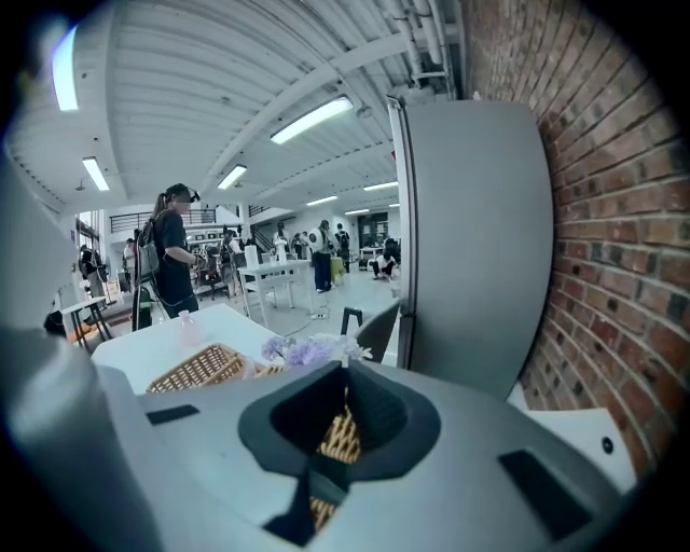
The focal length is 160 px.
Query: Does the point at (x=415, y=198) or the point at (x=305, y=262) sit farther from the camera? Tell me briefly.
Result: The point at (x=305, y=262) is the more distant one.
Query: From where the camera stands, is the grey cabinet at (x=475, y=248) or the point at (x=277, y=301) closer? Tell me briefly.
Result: The grey cabinet at (x=475, y=248) is nearer the lens.
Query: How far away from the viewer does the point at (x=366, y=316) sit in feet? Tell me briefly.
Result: 2.7 ft, roughly.
